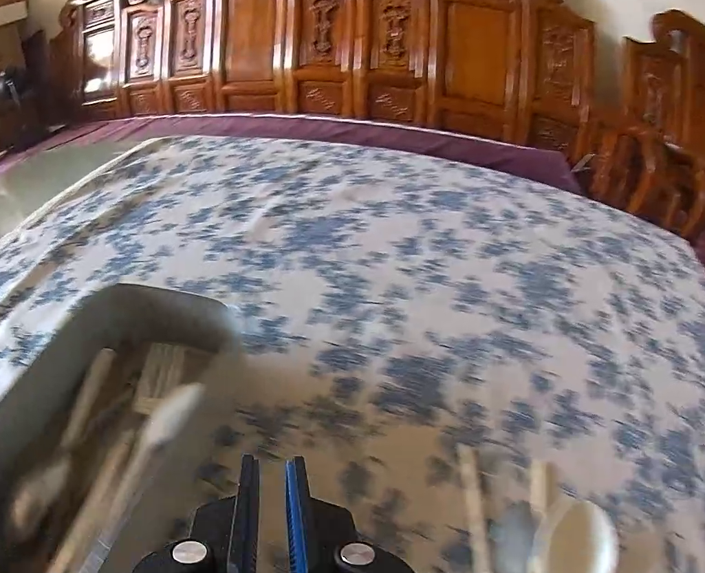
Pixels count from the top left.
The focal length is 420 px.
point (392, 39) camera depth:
113 cm
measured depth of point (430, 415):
26 cm
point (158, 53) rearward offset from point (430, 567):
113 cm
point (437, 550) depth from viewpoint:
19 cm
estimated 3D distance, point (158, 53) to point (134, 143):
89 cm
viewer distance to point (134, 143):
73 cm
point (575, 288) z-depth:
40 cm
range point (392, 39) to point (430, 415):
121 cm
